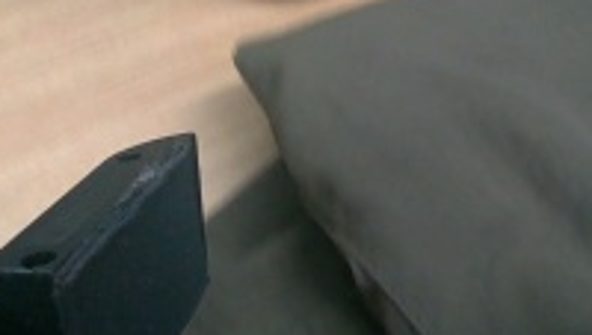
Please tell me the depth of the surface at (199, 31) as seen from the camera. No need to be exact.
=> It's roughly 20 cm from the lens.
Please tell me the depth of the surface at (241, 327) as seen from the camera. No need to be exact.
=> It's roughly 15 cm from the lens.
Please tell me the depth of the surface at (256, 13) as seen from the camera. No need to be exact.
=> It's roughly 21 cm from the lens.
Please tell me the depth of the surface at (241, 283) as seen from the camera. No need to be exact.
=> It's roughly 15 cm from the lens.
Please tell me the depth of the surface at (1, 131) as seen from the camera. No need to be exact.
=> It's roughly 18 cm from the lens.
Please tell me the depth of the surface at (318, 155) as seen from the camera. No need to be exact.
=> It's roughly 15 cm from the lens.
